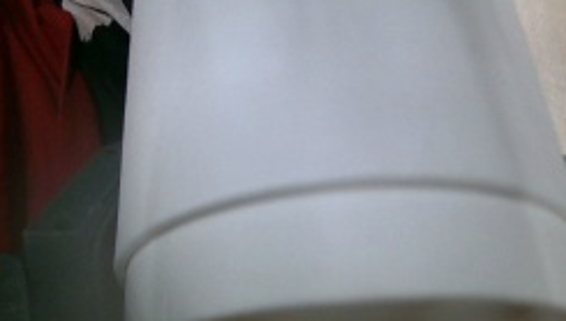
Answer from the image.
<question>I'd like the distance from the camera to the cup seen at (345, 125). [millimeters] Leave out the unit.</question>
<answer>55</answer>
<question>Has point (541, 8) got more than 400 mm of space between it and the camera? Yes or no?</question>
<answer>No</answer>
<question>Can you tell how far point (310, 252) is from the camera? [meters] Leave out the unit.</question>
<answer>0.051</answer>
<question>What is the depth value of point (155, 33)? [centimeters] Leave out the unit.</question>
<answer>6.9</answer>
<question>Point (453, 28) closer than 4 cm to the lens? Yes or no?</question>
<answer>No</answer>
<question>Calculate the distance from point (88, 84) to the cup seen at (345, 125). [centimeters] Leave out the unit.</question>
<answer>25.2</answer>
